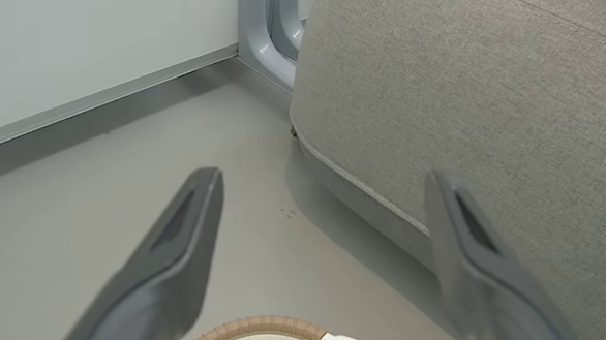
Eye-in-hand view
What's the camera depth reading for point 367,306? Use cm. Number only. 53.9
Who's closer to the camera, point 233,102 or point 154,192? point 154,192
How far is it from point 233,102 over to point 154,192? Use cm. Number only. 22.2
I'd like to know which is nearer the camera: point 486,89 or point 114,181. point 486,89
